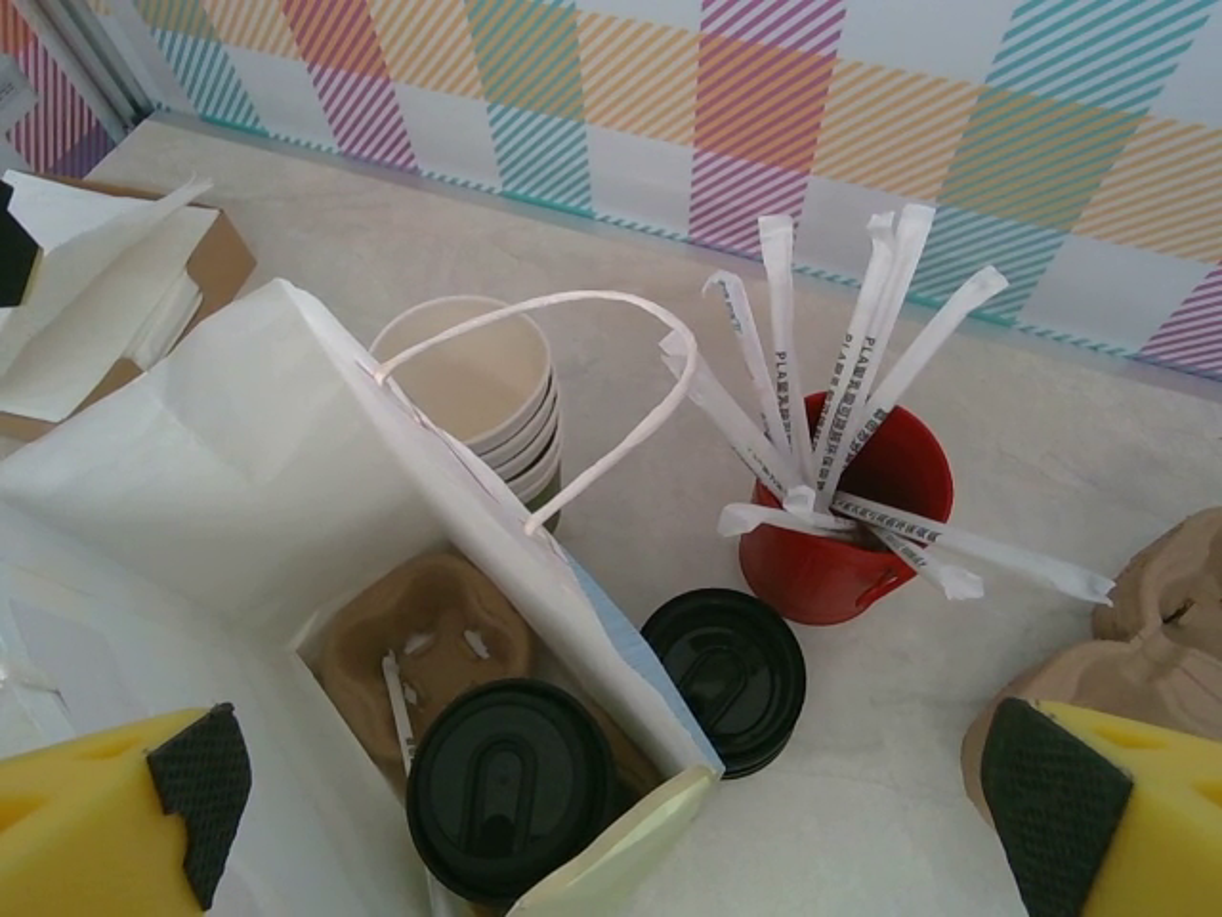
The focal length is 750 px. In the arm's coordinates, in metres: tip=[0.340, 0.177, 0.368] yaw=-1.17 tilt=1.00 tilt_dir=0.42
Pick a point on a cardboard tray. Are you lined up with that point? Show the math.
Cardboard tray: pixel (411, 660)
Going straight down, the gripper lands at: (622, 821)
Error right in the picture ≈ -0.130 m
Error up in the picture ≈ 0.115 m
Picture right, in the arm's axes = (cos(yaw), sin(yaw)) = (cos(-1.17), sin(-1.17)) = (0.390, -0.921)
Picture up, in the arm's axes = (-sin(yaw), cos(yaw)) = (0.921, 0.390)
Move = error right × picture right + error up × picture up = -0.130 × (0.390, -0.921) + 0.115 × (0.921, 0.390) = (0.055, 0.165) m
Target = tip + move = (0.340, 0.177) + (0.055, 0.165) = (0.395, 0.342) m
Distance to move = √(0.055² + 0.165²) = 0.174 m
Lined up (within 0.02 m)? 0.174 ≥ 0.02, so no
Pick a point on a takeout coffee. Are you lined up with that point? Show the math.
Takeout coffee: pixel (514, 784)
Going straight down, the gripper lands at: (622, 821)
Error right in the picture ≈ -0.045 m
Error up in the picture ≈ 0.028 m
Picture right, in the arm's axes = (cos(yaw), sin(yaw)) = (cos(-1.17), sin(-1.17)) = (0.390, -0.921)
Picture up, in the arm's axes = (-sin(yaw), cos(yaw)) = (0.921, 0.390)
Move = error right × picture right + error up × picture up = -0.045 × (0.390, -0.921) + 0.028 × (0.921, 0.390) = (0.008, 0.052) m
Target = tip + move = (0.340, 0.177) + (0.008, 0.052) = (0.348, 0.229) m
Distance to move = √(0.008² + 0.052²) = 0.053 m
Lined up (within 0.02 m)? 0.053 ≥ 0.02, so no
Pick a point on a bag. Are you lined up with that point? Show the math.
Bag: pixel (228, 497)
Going straight down, the gripper lands at: (622, 821)
Error right in the picture ≈ -0.156 m
Error up in the picture ≈ 0.124 m
Picture right, in the arm's axes = (cos(yaw), sin(yaw)) = (cos(-1.17), sin(-1.17)) = (0.390, -0.921)
Picture up, in the arm's axes = (-sin(yaw), cos(yaw)) = (0.921, 0.390)
Move = error right × picture right + error up × picture up = -0.156 × (0.390, -0.921) + 0.124 × (0.921, 0.390) = (0.053, 0.192) m
Target = tip + move = (0.340, 0.177) + (0.053, 0.192) = (0.393, 0.369) m
Distance to move = √(0.053² + 0.192²) = 0.199 m
Lined up (within 0.02 m)? 0.199 ≥ 0.02, so no
